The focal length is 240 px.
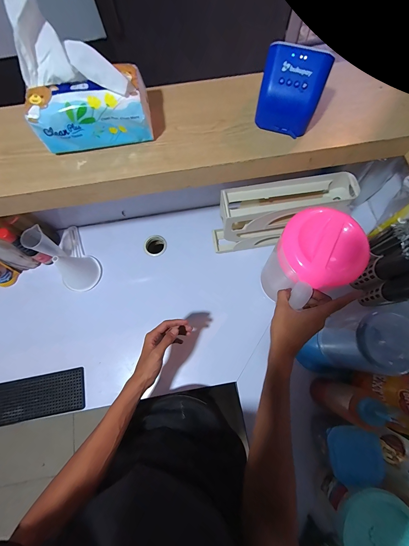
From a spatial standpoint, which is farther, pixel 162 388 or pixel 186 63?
pixel 186 63

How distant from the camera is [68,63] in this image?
1.115ft

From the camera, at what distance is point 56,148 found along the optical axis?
0.415 m

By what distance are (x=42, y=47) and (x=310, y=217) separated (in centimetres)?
47.5

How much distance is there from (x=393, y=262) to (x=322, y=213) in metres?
0.201

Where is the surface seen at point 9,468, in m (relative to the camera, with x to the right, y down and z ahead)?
(-1.088, 1.092, 1.300)

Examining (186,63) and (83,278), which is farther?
(186,63)

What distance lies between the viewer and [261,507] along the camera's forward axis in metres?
0.312

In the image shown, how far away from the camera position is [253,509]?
0.313 metres

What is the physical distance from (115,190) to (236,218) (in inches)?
9.82

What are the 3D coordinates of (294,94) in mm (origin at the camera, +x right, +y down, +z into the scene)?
(144, -280, 380)

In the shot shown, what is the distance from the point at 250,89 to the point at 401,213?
0.374m

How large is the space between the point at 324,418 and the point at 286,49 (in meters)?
0.715

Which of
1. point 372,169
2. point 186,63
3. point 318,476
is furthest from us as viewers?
point 186,63

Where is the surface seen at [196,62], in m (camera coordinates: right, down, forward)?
(-0.041, -1.124, 1.311)

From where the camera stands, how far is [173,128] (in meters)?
0.441

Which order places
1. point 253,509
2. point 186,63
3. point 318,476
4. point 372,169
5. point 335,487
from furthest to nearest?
point 186,63, point 372,169, point 318,476, point 335,487, point 253,509

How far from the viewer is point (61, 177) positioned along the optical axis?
412 millimetres

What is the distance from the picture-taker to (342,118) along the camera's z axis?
0.440m

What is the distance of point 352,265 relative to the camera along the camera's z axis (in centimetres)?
40.8

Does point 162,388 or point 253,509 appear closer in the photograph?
point 253,509

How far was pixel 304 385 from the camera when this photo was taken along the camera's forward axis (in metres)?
0.583

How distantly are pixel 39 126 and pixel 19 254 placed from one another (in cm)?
37.4
